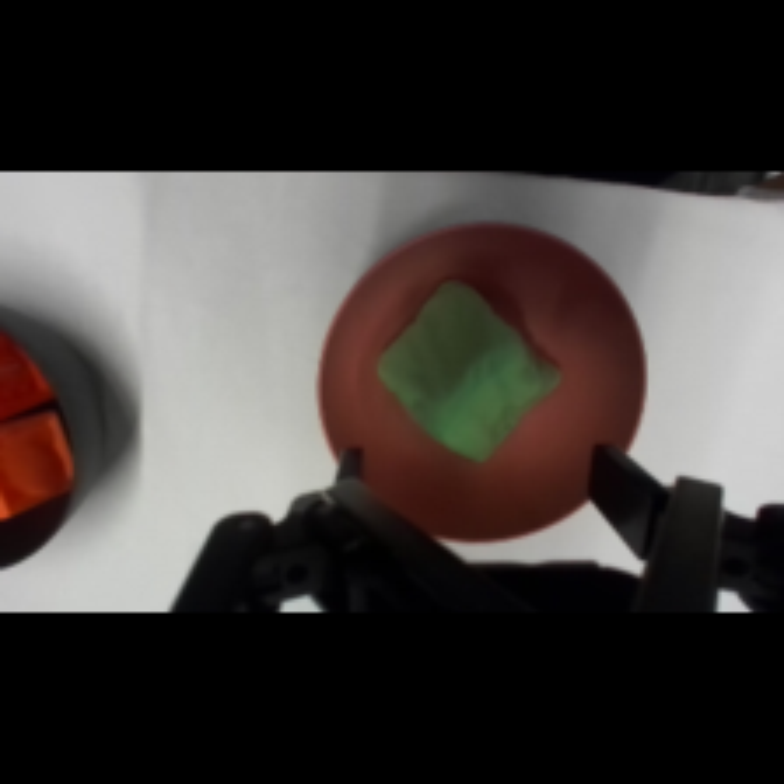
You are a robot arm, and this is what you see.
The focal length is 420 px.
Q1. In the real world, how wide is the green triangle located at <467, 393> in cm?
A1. 9.1 cm

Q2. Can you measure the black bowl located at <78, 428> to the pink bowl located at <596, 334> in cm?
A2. 30.5 cm

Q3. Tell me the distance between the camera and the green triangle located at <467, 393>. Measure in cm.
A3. 24.0 cm

